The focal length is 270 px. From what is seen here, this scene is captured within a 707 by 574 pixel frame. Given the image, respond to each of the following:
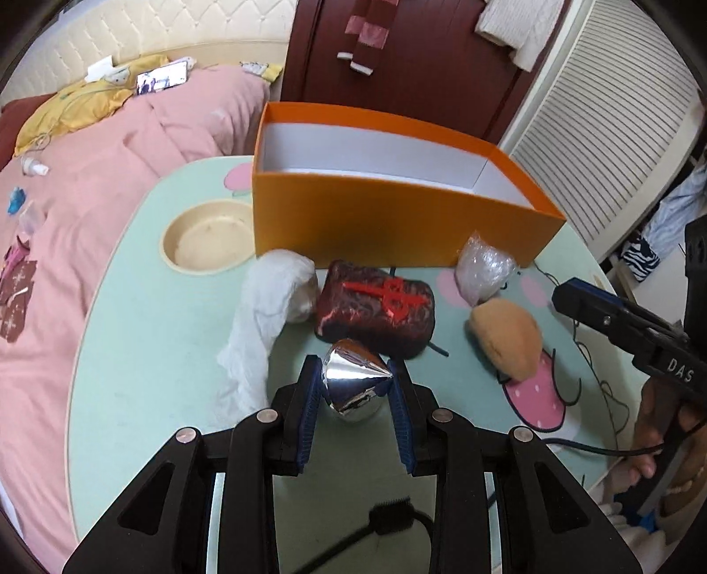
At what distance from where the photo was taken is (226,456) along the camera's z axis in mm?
61

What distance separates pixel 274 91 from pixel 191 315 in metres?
0.85

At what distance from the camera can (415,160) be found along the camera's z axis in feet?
0.81

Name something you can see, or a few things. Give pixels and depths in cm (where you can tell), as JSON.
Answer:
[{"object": "dark red pouch", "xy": [376, 305], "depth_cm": 12.4}, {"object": "crumpled white bag", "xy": [265, 300], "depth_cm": 10.7}, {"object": "orange box", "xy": [389, 221], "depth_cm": 14.2}, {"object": "shiny silver cone", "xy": [349, 391], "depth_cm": 10.0}, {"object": "black cable", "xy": [389, 521]}, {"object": "tan plush", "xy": [508, 336], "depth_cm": 13.6}]

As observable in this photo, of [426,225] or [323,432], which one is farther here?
[426,225]

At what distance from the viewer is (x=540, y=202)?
0.639ft

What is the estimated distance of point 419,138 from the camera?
8.89 inches

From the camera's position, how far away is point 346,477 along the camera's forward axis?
0.10 meters

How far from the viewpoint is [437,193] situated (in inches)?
5.14

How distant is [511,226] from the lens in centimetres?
16.6

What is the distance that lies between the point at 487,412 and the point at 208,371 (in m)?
0.15

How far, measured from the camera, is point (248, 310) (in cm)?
10.6

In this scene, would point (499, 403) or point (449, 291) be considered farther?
point (449, 291)

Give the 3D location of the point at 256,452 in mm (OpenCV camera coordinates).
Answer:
(-24, 41, 59)

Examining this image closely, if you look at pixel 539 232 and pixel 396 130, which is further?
pixel 396 130

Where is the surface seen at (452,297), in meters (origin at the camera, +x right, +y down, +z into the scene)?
(0.069, 0.001, 0.178)

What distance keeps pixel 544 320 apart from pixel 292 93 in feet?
2.96

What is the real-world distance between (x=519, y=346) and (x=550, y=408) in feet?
0.21
